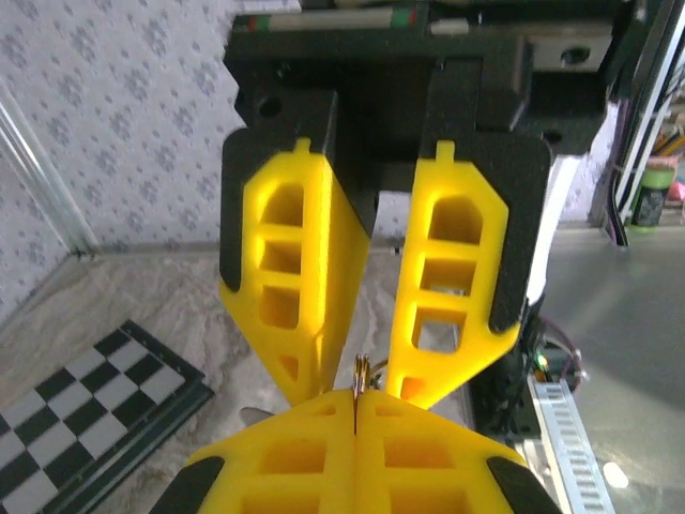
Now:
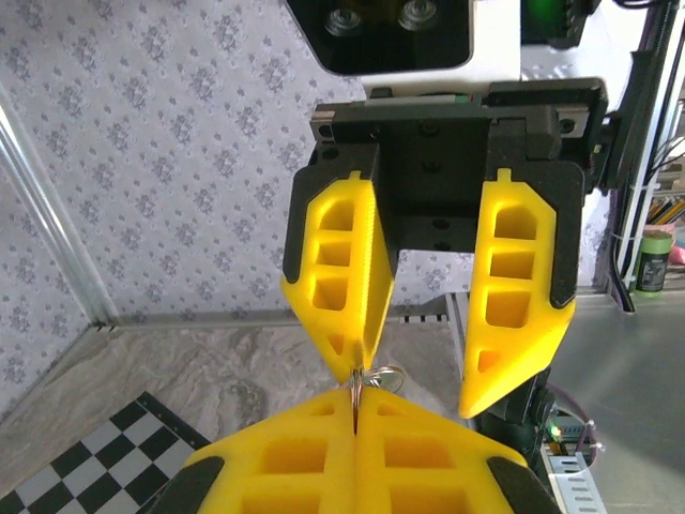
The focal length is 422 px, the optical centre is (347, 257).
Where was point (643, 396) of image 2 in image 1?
[630, 328]
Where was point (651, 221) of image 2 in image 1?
[656, 152]
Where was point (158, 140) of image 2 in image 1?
[130, 50]
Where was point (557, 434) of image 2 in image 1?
[543, 363]
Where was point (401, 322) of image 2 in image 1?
[392, 254]
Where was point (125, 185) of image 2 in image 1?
[96, 102]
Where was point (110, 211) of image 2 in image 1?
[81, 131]
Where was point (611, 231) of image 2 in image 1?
[613, 163]
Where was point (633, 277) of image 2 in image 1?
[629, 212]
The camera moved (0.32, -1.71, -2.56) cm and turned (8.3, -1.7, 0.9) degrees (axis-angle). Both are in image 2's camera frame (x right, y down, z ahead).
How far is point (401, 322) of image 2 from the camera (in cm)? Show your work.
Match in image 1: (392, 254)
Lens distortion: small
With the camera's turn undone = (392, 254) rotated by (-8.3, 1.7, -0.9) degrees = (406, 315)
Disparity in y = 315 - 322 = -7 px, too small to triangulate
Estimated depth ~ 75.5 cm
